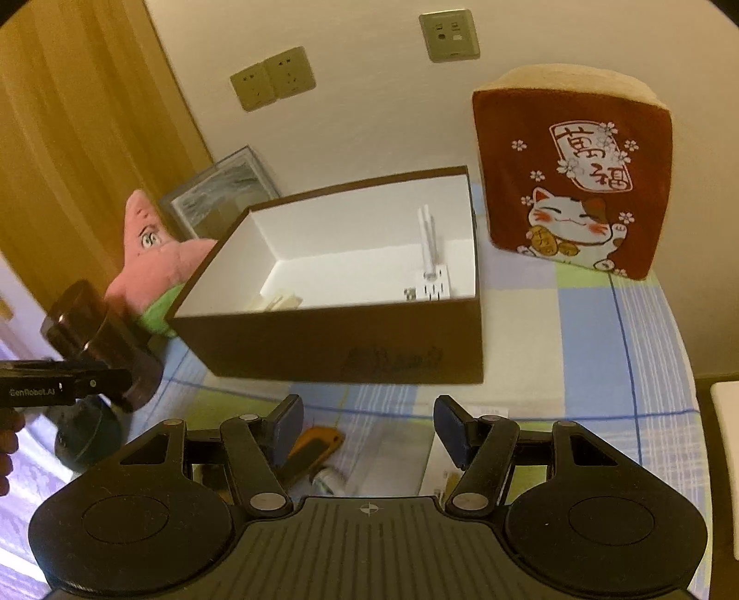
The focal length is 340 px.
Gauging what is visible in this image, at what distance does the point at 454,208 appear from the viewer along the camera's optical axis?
43.9cm

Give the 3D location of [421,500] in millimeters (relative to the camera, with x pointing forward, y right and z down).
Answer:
(58, 10, 34)

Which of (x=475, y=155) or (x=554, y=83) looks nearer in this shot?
(x=554, y=83)

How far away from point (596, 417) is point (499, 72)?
514 mm

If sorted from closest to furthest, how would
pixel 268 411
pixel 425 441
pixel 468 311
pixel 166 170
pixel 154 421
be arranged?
pixel 468 311, pixel 425 441, pixel 268 411, pixel 154 421, pixel 166 170

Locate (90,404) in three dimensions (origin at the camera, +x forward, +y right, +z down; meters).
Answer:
(0.343, -0.374, 0.116)

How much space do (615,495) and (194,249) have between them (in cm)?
59.0

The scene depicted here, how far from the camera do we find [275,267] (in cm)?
56.8

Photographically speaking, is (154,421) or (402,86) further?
(402,86)

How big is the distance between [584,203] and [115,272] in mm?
692

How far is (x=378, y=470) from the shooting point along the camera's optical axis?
0.289 m

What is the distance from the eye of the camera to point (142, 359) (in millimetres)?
423

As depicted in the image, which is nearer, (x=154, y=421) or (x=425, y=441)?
(x=425, y=441)

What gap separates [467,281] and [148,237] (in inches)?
19.62

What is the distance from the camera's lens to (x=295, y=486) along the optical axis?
0.295 m

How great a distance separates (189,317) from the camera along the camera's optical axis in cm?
32.9

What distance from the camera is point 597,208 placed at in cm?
30.9

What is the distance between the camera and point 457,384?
0.325m

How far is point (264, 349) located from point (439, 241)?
290 mm

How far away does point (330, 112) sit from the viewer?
1.813 ft

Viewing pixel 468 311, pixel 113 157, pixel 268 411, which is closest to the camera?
pixel 468 311

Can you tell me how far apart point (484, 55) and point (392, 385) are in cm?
51.7

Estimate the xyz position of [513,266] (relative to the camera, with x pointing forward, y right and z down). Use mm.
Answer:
(414, 187, -68)
